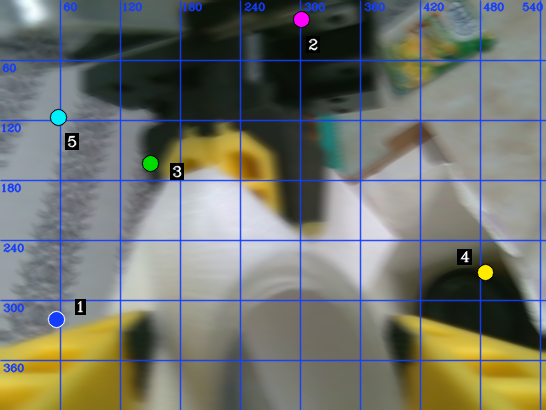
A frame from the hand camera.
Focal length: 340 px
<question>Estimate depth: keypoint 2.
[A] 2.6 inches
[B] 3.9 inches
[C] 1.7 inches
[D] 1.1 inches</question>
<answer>B</answer>
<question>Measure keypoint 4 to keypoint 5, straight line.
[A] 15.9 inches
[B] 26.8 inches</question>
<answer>B</answer>
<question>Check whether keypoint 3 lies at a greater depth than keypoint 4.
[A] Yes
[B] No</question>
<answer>B</answer>
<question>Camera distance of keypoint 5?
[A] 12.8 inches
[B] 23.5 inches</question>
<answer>B</answer>
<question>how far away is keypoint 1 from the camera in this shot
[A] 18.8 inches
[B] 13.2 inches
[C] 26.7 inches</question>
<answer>A</answer>
